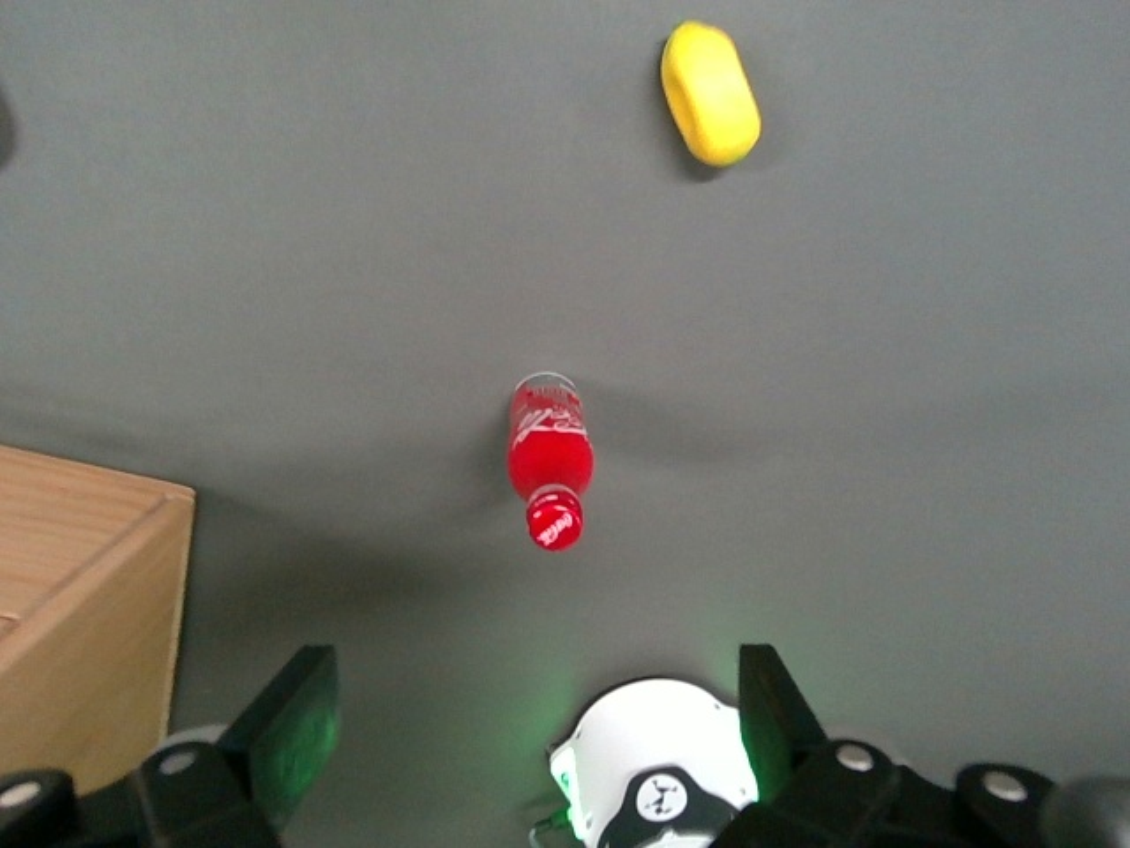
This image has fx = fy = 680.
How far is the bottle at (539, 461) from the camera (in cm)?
39.2
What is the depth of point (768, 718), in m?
0.114
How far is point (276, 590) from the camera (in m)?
0.544
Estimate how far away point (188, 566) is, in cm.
52.9
